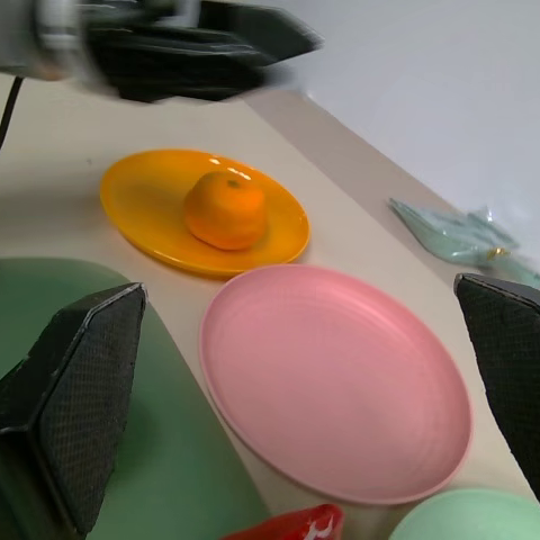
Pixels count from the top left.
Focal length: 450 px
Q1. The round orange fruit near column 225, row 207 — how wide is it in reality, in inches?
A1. around 2.9 in

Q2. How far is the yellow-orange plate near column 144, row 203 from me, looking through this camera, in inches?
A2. around 16.3 in

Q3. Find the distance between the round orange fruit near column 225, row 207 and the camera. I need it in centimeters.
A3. around 37.4 cm

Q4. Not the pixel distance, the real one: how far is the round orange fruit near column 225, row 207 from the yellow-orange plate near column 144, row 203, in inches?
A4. around 3.5 in

